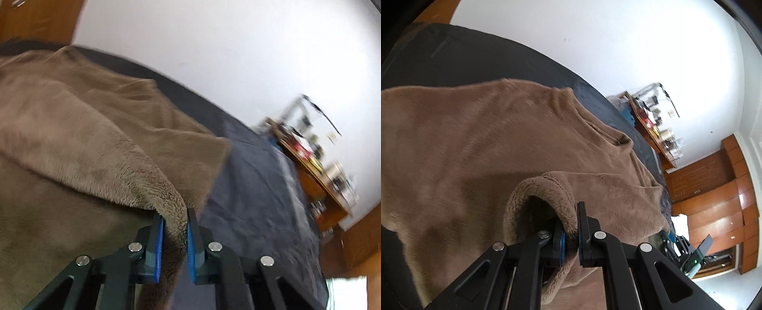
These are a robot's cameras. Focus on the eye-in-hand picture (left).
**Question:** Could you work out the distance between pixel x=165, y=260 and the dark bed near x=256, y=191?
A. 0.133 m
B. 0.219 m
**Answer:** B

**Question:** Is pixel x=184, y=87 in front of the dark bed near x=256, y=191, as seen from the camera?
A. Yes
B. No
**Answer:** B

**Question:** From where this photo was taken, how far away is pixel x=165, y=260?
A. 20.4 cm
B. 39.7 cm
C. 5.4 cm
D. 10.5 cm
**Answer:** D

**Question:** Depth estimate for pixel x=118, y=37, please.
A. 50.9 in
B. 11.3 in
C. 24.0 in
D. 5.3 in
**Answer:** A

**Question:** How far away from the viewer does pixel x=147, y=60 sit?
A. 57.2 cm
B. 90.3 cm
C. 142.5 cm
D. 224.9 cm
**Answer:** C

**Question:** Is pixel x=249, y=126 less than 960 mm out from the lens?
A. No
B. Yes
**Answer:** A

